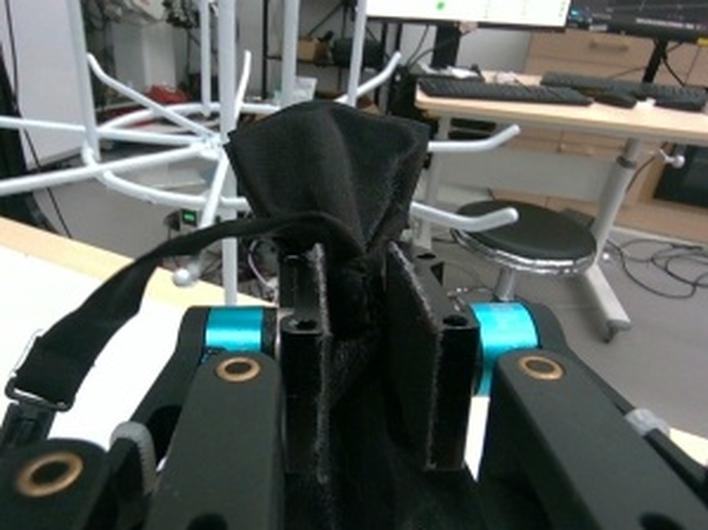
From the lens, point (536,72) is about 213.6 cm away.
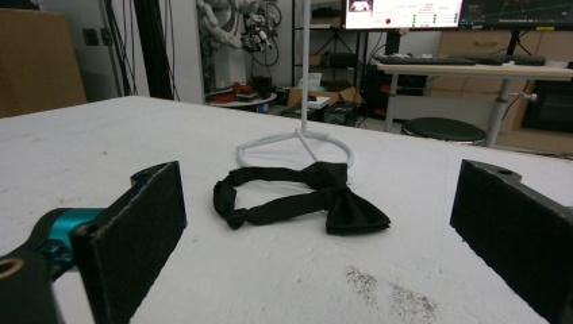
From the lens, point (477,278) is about 17.3 cm away.
